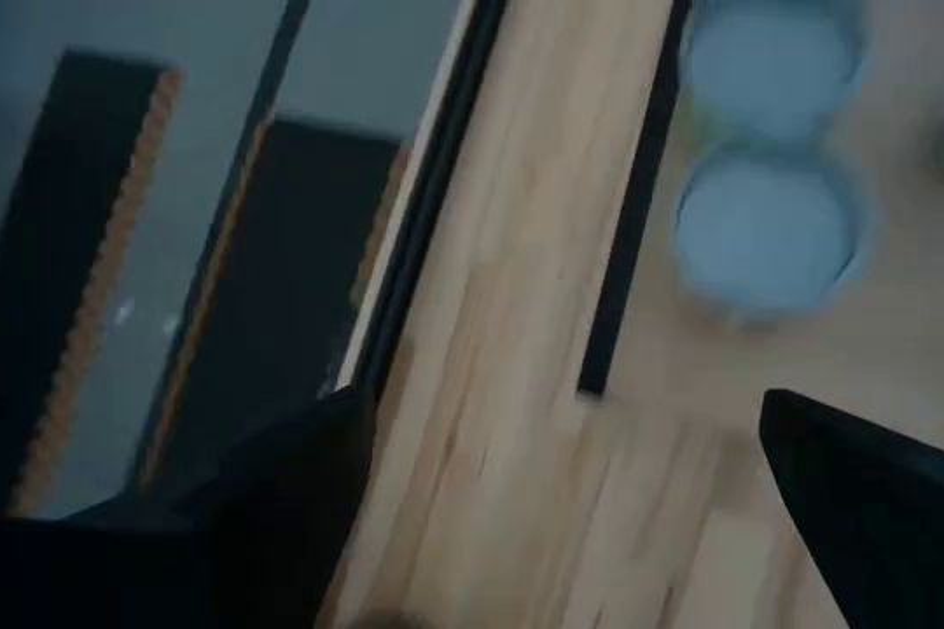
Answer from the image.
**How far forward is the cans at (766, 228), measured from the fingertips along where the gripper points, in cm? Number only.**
10.1

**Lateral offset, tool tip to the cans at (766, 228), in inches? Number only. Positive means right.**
2.8

